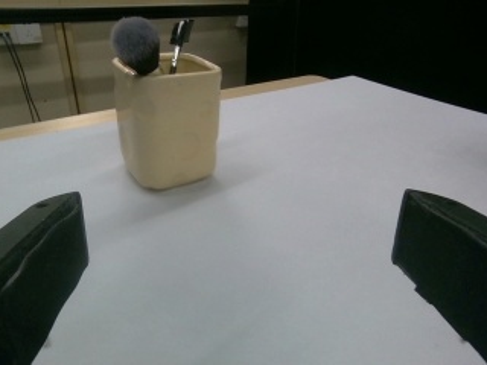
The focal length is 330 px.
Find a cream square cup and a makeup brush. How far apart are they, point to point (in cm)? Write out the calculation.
Cream square cup: pixel (168, 104), depth ≈ 26.6 cm
Makeup brush: pixel (134, 32), depth ≈ 22.2 cm
Offset in the image plane ≈ 4.2 cm
Depth offset = 26.6 - 22.2 = 4.4 cm
Distance = √(offset in the image plane² + depth offset²) = √(4.2² + 4.4²) = 6.1 cm
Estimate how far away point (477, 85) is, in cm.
88.8
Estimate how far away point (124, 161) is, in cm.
35.8
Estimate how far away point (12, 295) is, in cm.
6.1
